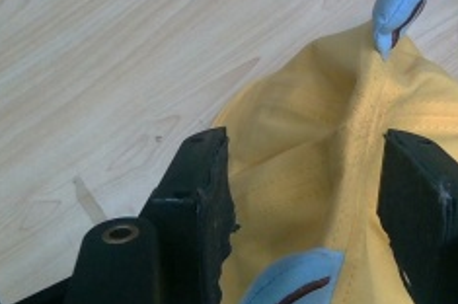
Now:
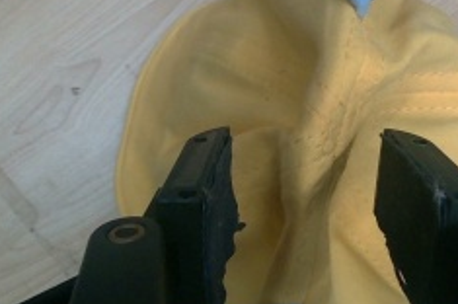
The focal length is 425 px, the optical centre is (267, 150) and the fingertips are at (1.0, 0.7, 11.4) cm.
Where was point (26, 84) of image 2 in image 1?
[120, 133]
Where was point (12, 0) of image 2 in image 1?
[118, 72]
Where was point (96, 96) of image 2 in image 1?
[173, 143]
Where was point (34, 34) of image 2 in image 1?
[131, 96]
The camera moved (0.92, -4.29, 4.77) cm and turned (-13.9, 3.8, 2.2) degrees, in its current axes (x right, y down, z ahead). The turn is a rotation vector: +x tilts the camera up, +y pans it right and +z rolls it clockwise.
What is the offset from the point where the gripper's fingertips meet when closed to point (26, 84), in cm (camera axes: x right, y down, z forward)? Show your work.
Match in image 1: (120, 133)
Lens distortion: small
Corrected for the turn = (120, 133) rotated by (13.9, -3.8, -2.2) degrees = (78, 31)
Shift in y = 31 - 84 = -53 px
Pixels from centre = 31 - 150 = -119 px
Depth = (focal length × move down - pixels from centre × move ahead) / shift = (425 × (-4.29) - (-119) × 4.77) / (-53) = (-1823.25 - (-567.63)) / (-53) = -1255.62 / (-53) = 23.7 cm
Right of the camera = (x - centre x) × depth / focal length = (26 - 267) × 23.7 / 425 = -13.4 cm
Down from the camera = (y - centre y) × depth / focal length = (84 - 150) × 23.7 / 425 = -3.7 cm
From the fingertips = (right, down, depth) - fingertips = (-13.4, -3.7, 23.7) - (1.0, 0.7, 11.4) = (-14.4, -4.4, 12.3) cm
Is that point where the fingertips would close? no
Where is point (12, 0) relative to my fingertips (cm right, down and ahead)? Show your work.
Match in image 1: (118, 72)
Lens distortion: small
Corrected for the turn = (118, 72) rotated by (13.9, -3.8, -2.2) degrees = (67, -39)
Shift in x = 67 - 12 = 55 px
Pixels from centre = 67 - 267 = -200 px
Depth = (focal length × move right - pixels from centre × move ahead) / shift = (425 × 0.92 - (-200) × 4.77) / 55 = (391 - (-954)) / 55 = 1345 / 55 = 24.5 cm
Right of the camera ≈ -14.9 cm
Down from the camera ≈ -8.7 cm
From the fingertips = (right, down, depth) - fingertips = (-14.9, -8.7, 24.5) - (1.0, 0.7, 11.4) = (-15.9, -9.4, 13.1) cm
Is that point where the fingertips would close? no
